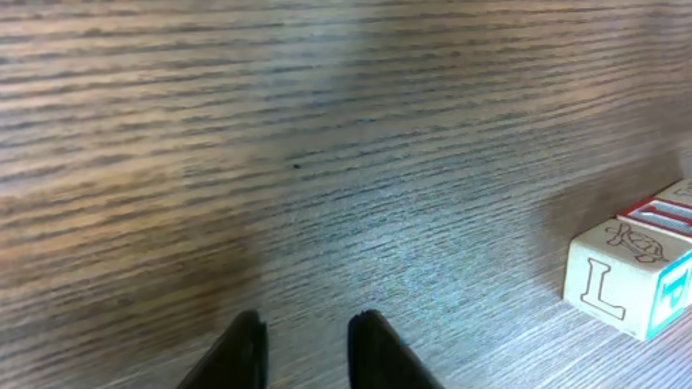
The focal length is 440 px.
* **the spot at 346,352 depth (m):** 0.127
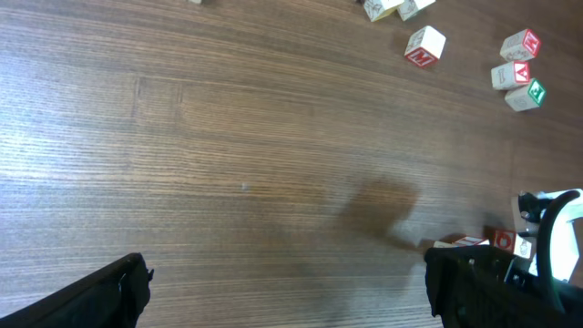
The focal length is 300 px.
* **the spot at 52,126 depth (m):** 0.242
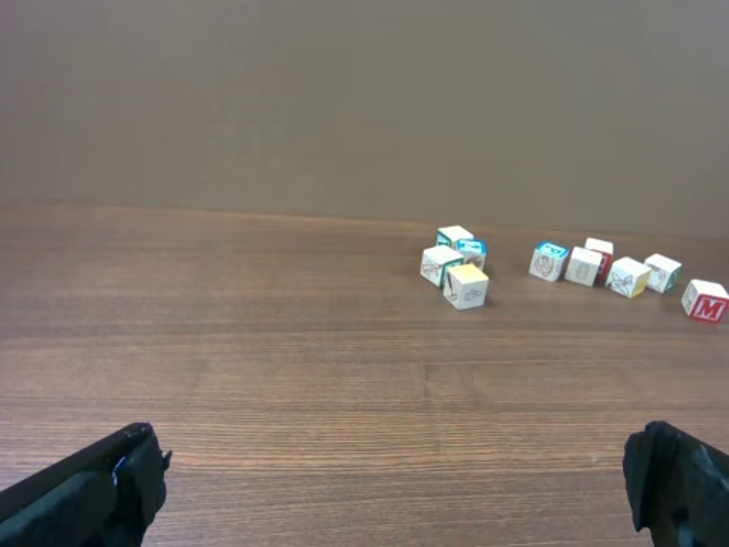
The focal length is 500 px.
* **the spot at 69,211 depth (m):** 0.598
